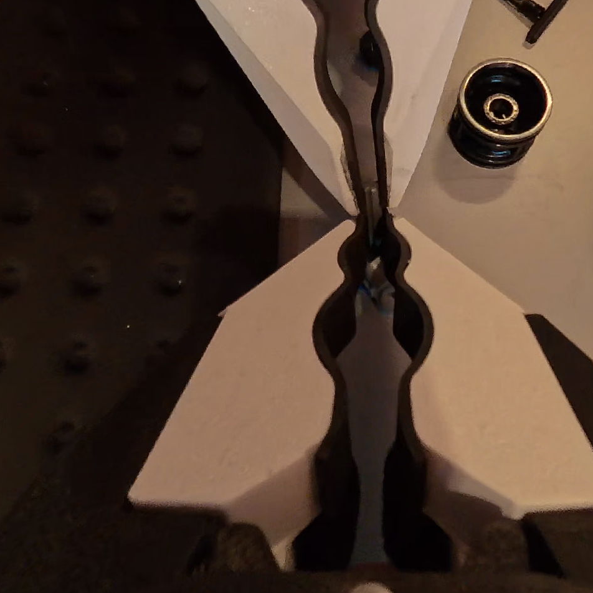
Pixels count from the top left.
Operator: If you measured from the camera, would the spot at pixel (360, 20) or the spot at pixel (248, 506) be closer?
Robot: The spot at pixel (248, 506) is in front.
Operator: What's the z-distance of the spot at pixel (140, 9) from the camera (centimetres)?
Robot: Its depth is about 17.2 centimeters.
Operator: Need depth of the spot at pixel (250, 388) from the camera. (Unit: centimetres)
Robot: Looks like 8.2 centimeters.
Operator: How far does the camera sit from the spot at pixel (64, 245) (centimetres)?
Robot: Roughly 15.8 centimeters from the viewpoint.
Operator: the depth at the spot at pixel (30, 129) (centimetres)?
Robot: Looks like 16.8 centimeters.
